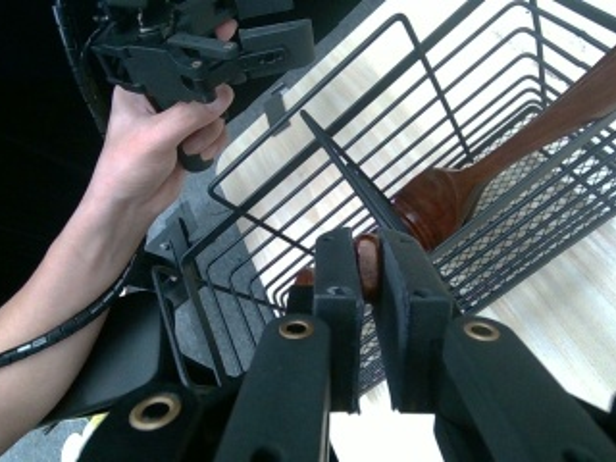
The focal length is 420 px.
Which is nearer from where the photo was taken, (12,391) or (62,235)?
(62,235)

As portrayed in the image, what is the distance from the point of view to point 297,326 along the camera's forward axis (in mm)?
75

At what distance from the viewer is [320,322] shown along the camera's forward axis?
7.6 centimetres

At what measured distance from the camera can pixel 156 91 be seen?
24.6cm

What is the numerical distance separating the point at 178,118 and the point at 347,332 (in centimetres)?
21.8

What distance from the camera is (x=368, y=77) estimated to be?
35.8 cm

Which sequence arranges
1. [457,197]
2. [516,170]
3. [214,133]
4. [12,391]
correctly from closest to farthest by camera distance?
[457,197] < [516,170] < [214,133] < [12,391]

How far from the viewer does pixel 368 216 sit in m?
0.31

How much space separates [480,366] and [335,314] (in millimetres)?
28

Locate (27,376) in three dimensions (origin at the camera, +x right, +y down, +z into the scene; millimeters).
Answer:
(-220, 114, 334)

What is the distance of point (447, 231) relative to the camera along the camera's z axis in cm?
20.7

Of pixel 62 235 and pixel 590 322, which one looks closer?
pixel 590 322

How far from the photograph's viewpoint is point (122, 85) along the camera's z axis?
0.25 m

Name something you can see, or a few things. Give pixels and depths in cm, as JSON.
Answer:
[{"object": "wooden spoon handle", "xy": [368, 262], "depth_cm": 11.2}]

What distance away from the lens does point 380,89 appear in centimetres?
18.4

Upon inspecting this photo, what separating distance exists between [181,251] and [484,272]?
1.21 m

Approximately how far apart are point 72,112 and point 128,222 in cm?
90.9

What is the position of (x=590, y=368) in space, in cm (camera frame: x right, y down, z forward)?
(14.8, 7.2, 21.3)
